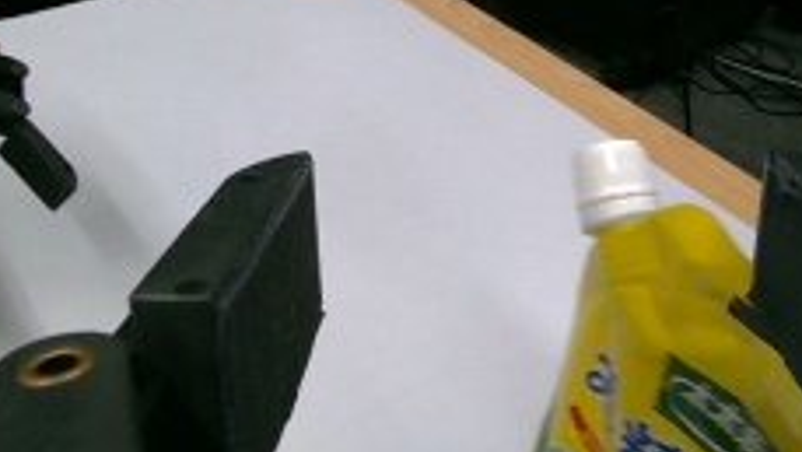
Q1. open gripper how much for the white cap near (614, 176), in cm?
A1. 1.9 centimetres

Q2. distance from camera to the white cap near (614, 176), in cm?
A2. 19.4 centimetres

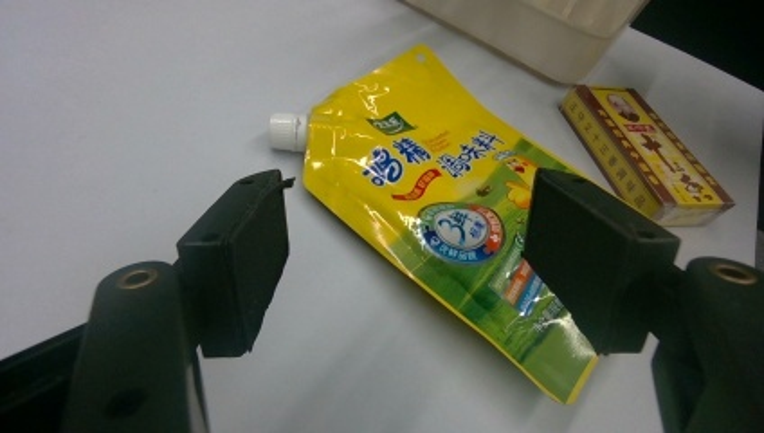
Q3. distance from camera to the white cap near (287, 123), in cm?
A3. 21.1 centimetres

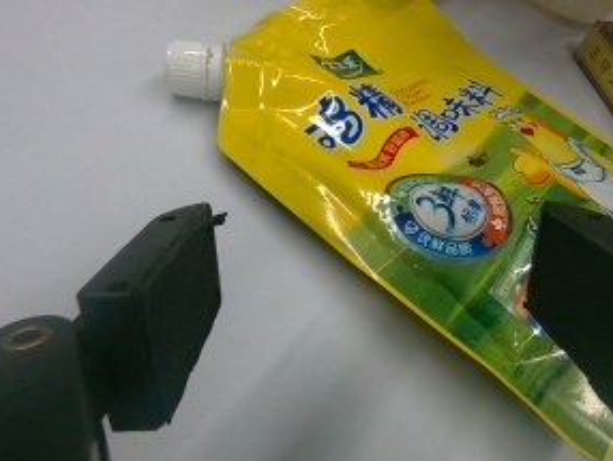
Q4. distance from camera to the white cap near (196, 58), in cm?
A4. 16.8 centimetres

